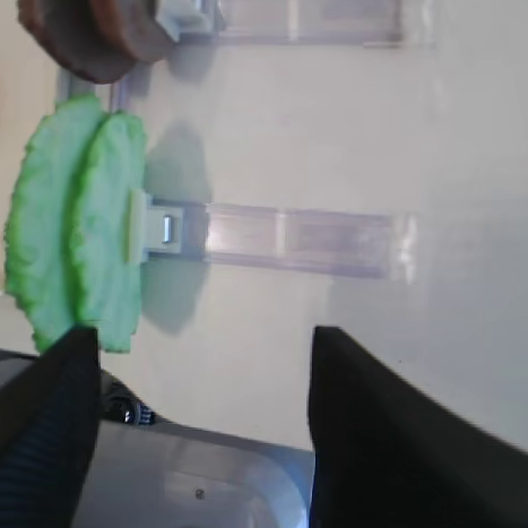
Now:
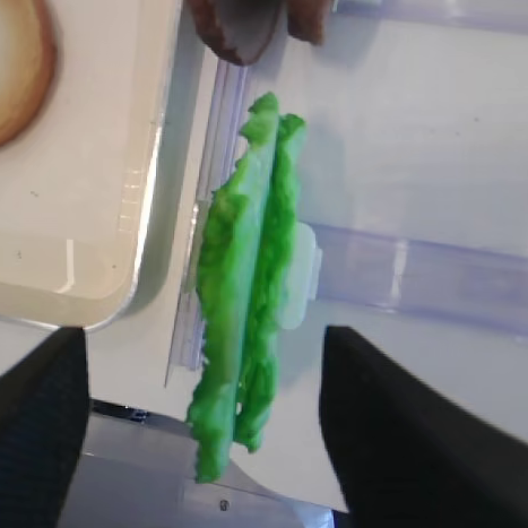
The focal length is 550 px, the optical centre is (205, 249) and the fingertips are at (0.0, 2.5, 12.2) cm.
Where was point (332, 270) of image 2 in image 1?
[197, 235]
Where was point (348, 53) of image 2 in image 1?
[197, 72]
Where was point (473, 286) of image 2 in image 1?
[303, 239]
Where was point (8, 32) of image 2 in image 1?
out of view
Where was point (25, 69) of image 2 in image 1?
out of view
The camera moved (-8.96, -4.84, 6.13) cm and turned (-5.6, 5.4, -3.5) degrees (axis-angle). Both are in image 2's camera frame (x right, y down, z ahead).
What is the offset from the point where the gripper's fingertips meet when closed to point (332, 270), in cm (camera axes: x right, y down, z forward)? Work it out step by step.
In image 1: (197, 235)
Lens distortion: small
With the camera's turn undone = (197, 235) rotated by (5.6, -5.4, 3.5) degrees = (147, 179)
Shift in x = 147 − 332 = -185 px
Pixels from centre = 147 − 205 = -58 px
Depth = (focal length × move right − pixels from centre × move ahead) ÷ shift = (550 × (-8.96) − (-58) × 6.13) ÷ (-185) = (-4928 − (-355.54)) ÷ (-185) = -4572.46 ÷ (-185) = 24.7 cm
Right of the camera = (x − centre x) × depth ÷ focal length = (332 − 205) × 24.7 ÷ 550 = 5.7 cm
Down from the camera = (y − centre y) × depth ÷ focal length = (270 − 249) × 24.7 ÷ 550 = 0.9 cm
From the fingertips = (right, down, depth) − fingertips = (5.7, 0.9, 24.7) − (0.0, 2.5, 12.2) = (5.7, -1.6, 12.5) cm
Between the fingers? no
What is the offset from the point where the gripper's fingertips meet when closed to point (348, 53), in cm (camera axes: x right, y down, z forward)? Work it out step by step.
In image 1: (197, 72)
Lens distortion: small
With the camera's turn undone = (197, 72) rotated by (5.6, -5.4, 3.5) degrees = (157, 8)
Shift in x = 157 − 348 = -191 px
Pixels from centre = 157 − 205 = -48 px
Depth = (focal length × move right − pixels from centre × move ahead) ÷ shift = (550 × (-8.96) − (-48) × 6.13) ÷ (-191) = (-4928 − (-294.24)) ÷ (-191) = -4633.76 ÷ (-191) = 24.3 cm
Right of the camera = (x − centre x) × depth ÷ focal length = (348 − 205) × 24.3 ÷ 550 = 6.3 cm
Down from the camera = (y − centre y) × depth ÷ focal length = (53 − 249) × 24.3 ÷ 550 = -8.7 cm
From the fingertips = (right, down, depth) − fingertips = (6.3, -8.7, 24.3) − (0.0, 2.5, 12.2) = (6.3, -11.2, 12.1) cm
Between the fingers? no
